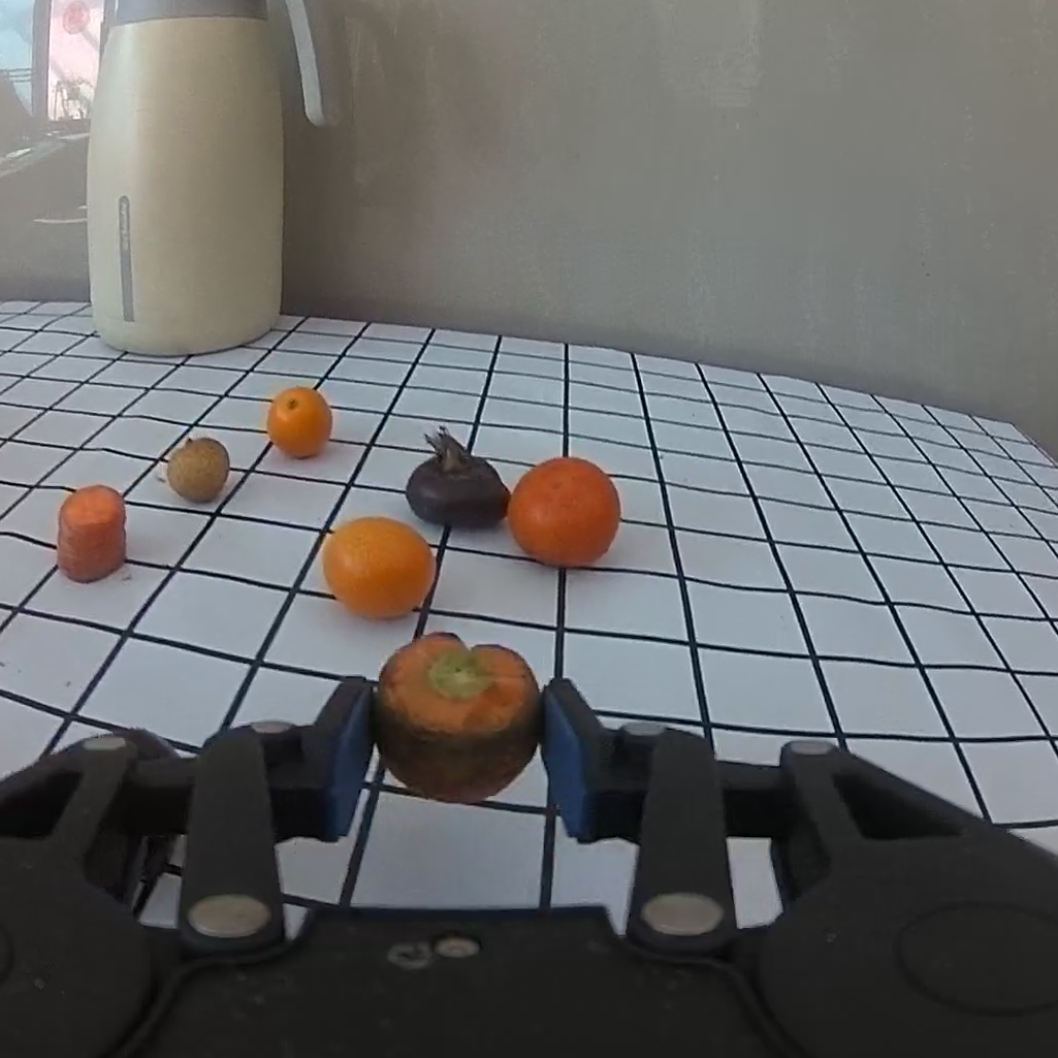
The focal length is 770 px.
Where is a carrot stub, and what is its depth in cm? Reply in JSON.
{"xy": [96, 514], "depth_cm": 25.7}
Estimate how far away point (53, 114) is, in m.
0.519
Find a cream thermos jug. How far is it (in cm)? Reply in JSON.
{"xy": [188, 108], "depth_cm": 39.1}
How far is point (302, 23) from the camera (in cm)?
37.6
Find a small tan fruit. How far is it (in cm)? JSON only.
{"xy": [199, 468], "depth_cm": 30.7}
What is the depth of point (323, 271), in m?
0.563
